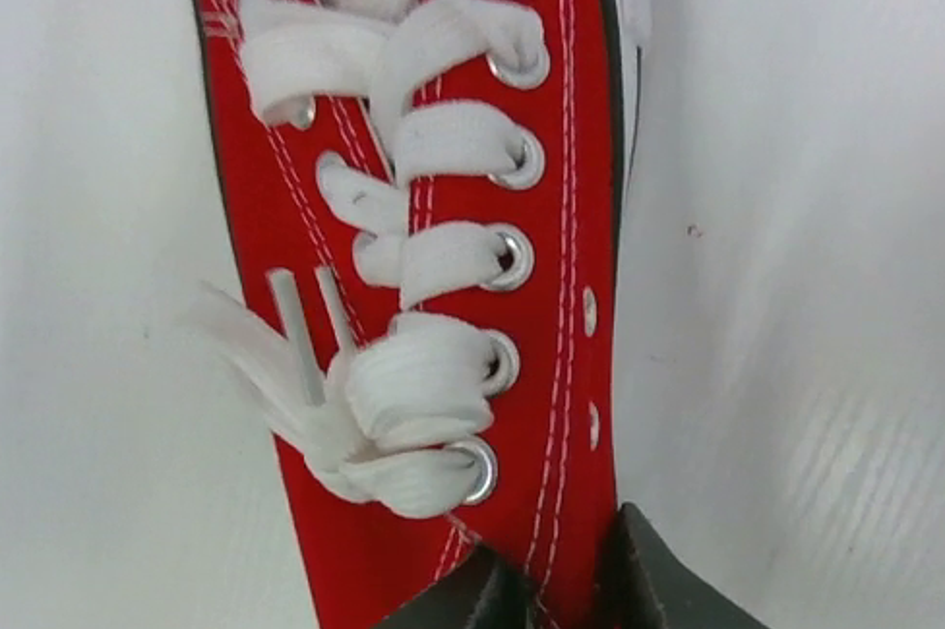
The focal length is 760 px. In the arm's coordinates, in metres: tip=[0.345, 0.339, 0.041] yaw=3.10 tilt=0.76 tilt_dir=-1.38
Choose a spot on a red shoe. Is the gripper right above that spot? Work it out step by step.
Red shoe: at (421, 109)
Spot straight below the gripper: (569, 521)
Offset right in the image ≈ -0.016 m
Offset up in the image ≈ 0.071 m
Image right, in the arm's axes = (cos(yaw), sin(yaw)) = (cos(3.10), sin(3.10)) = (-0.999, 0.042)
Image up, in the arm's axes = (-sin(yaw), cos(yaw)) = (-0.042, -0.999)
Move = offset right × image right + offset up × image up = -0.016 × (-0.999, 0.042) + 0.071 × (-0.042, -0.999) = (0.013, -0.072) m
Target = tip + move = (0.345, 0.339) + (0.013, -0.072) = (0.358, 0.267) m
Length of the move = √(0.013² + (-0.072)²) = 0.073 m
Lined up (within 0.02 m)? 0.073 ≥ 0.02, so no
